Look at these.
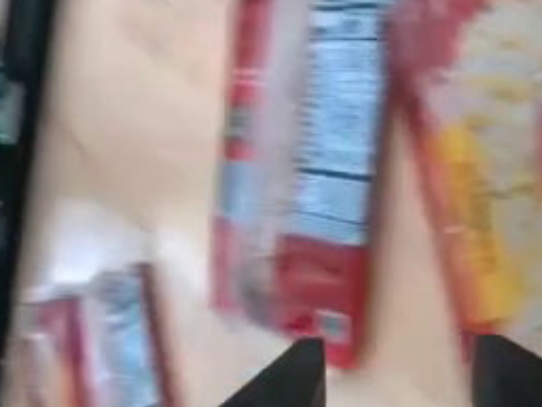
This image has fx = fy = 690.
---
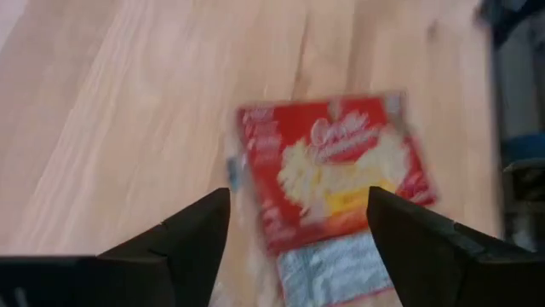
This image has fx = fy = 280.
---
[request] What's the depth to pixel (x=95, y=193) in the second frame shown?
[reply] Around 162 mm.
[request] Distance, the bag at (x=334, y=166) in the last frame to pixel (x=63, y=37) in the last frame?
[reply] roughly 204 mm
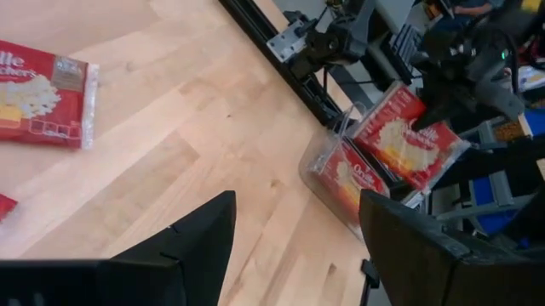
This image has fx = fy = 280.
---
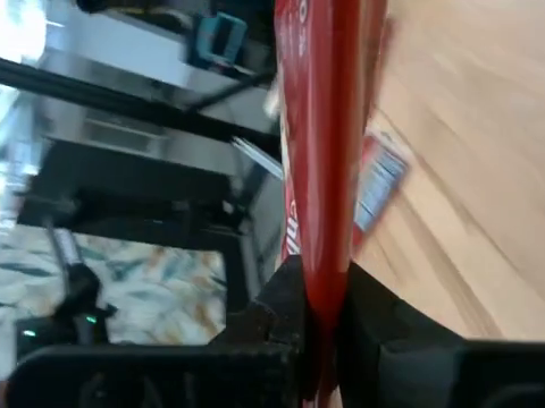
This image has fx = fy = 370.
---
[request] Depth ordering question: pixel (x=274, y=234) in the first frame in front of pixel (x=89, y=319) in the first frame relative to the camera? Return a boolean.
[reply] true
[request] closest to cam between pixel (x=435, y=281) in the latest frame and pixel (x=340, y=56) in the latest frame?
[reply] Looks like pixel (x=340, y=56) in the latest frame.
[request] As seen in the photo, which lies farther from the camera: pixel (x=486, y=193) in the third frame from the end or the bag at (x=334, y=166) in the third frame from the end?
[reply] Pixel (x=486, y=193) in the third frame from the end, it's more distant.
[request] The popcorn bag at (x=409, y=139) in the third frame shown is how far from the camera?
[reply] Close to 417 mm.
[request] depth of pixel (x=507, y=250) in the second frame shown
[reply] It's about 61 mm away.
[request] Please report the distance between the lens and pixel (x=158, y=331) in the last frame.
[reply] About 2325 mm from the camera.
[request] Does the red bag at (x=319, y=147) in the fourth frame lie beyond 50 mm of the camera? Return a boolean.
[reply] true
